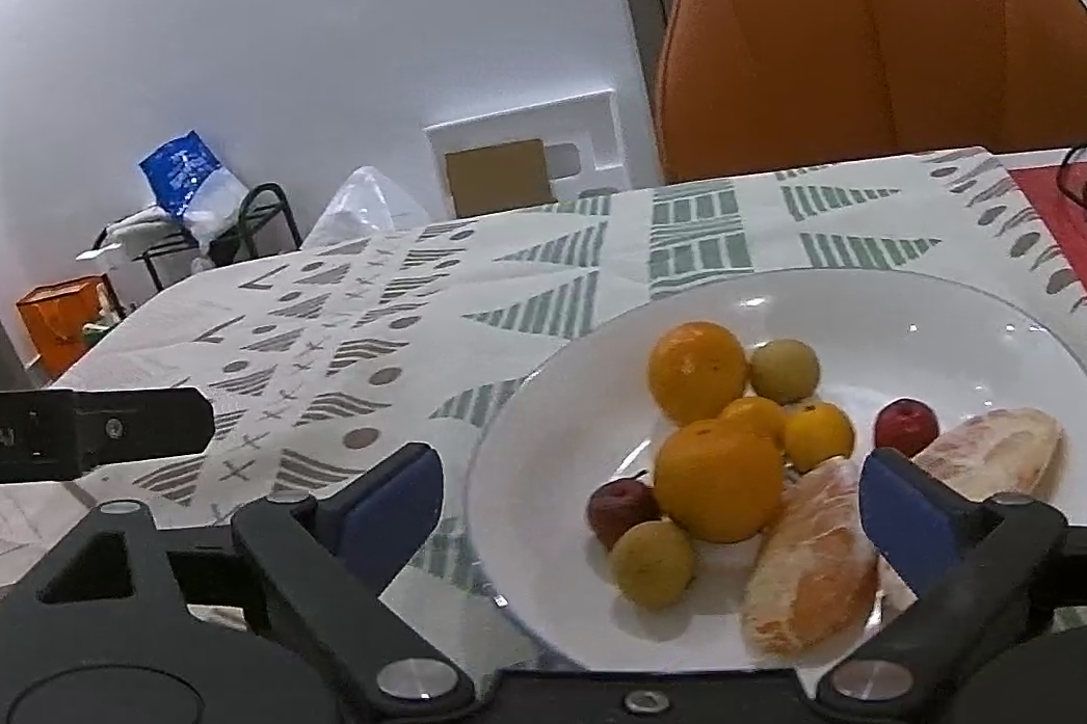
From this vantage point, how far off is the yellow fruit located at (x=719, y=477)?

0.234 meters

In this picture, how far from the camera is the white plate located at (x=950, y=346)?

0.281 meters

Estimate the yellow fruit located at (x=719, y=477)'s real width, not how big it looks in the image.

0.041 meters

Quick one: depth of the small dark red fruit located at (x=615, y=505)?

0.247 meters

